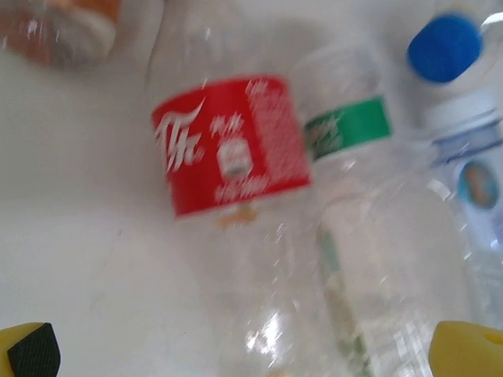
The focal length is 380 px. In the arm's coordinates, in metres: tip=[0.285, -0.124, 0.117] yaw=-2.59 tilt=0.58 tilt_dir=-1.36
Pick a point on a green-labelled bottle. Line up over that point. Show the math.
Green-labelled bottle: at (347, 125)
Going straight down, the gripper lands at: (200, 287)
Offset right in the image ≈ 0.059 m
Offset up in the image ≈ 0.073 m
Image right, in the arm's axes = (cos(yaw), sin(yaw)) = (cos(-2.59), sin(-2.59)) = (-0.852, -0.524)
Image up, in the arm's axes = (-sin(yaw), cos(yaw)) = (0.524, -0.852)
Move = offset right * image right + offset up * image up = 0.059 * (-0.852, -0.524) + 0.073 * (0.524, -0.852) = (-0.012, -0.093) m
Goal = tip + move = (0.285, -0.124) + (-0.012, -0.093) = (0.273, -0.217) m
Distance to move = sqrt((-0.012)^2 + (-0.093)^2) = 0.094 m
Lined up already (within 0.02 m)? 0.094 >= 0.02, so no
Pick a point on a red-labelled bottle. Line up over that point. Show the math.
Red-labelled bottle: at (227, 145)
Going straight down, the gripper lands at: (200, 287)
Offset right in the image ≈ 0.003 m
Offset up in the image ≈ 0.059 m
Image right, in the arm's axes = (cos(yaw), sin(yaw)) = (cos(-2.59), sin(-2.59)) = (-0.852, -0.524)
Image up, in the arm's axes = (-sin(yaw), cos(yaw)) = (0.524, -0.852)
Move = offset right * image right + offset up * image up = 0.003 * (-0.852, -0.524) + 0.059 * (0.524, -0.852) = (0.028, -0.052) m
Goal = tip + move = (0.285, -0.124) + (0.028, -0.052) = (0.313, -0.176) m
Distance to move = sqrt(0.028^2 + (-0.052)^2) = 0.059 m
Lined up already (within 0.02 m)? 0.059 >= 0.02, so no
